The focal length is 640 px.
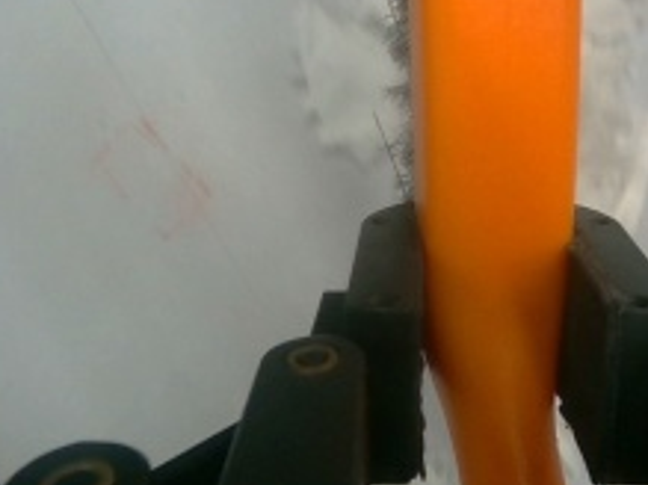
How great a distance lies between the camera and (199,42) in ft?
0.823

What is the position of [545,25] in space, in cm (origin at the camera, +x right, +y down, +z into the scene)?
(2.9, -2.9, 8.1)

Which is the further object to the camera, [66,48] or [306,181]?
[66,48]

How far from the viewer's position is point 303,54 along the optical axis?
239 mm

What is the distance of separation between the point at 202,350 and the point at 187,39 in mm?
117

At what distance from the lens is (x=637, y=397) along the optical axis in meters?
0.072

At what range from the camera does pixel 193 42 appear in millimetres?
252

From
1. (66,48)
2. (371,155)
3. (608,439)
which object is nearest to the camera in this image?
(608,439)

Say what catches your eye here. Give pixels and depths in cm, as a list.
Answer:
- scraps (335,75): 23.4 cm
- handle (498,164): 8.6 cm

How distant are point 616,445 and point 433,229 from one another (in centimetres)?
3.8

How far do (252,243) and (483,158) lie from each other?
153 mm

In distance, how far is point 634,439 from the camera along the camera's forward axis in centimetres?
7.4

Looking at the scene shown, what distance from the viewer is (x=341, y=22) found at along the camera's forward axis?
0.237 meters

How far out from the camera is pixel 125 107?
0.254 metres

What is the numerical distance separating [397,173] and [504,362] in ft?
0.442

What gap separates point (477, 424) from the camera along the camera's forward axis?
9.4 cm

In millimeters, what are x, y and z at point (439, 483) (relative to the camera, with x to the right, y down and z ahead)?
(37, 76, 202)

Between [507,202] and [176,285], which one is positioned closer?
[507,202]
